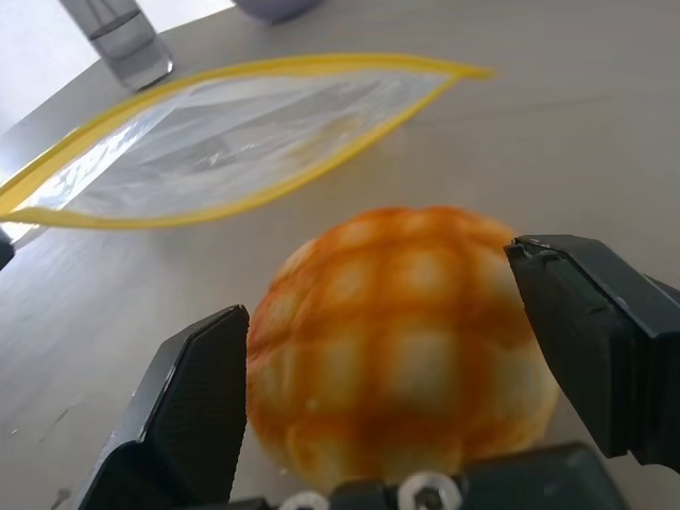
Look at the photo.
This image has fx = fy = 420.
Operator: Distance of the surface at (296,273) relative to the surface at (561,321)?
Robot: 2.7 inches
Operator: Give the depth of the surface at (515,374) relative to the camera.
Robot: 3.5 inches
Operator: I'd like the distance from the camera to the surface at (561,321).
Robot: 2.9 inches
Operator: Depth to the surface at (415,459), please.
Robot: 3.3 inches
